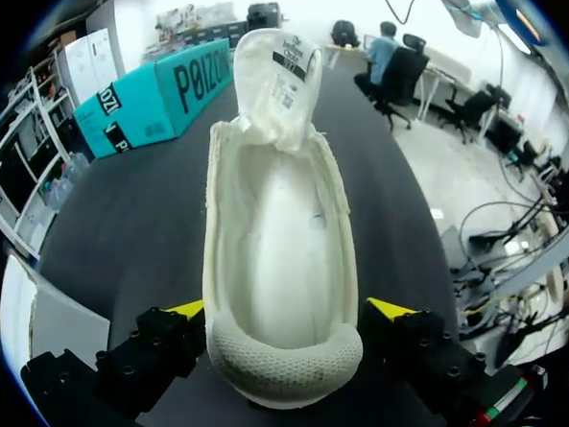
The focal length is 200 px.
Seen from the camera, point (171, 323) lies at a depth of 0.07 m.
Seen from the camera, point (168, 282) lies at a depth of 0.16 m.
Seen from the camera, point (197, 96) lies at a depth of 0.36 m.
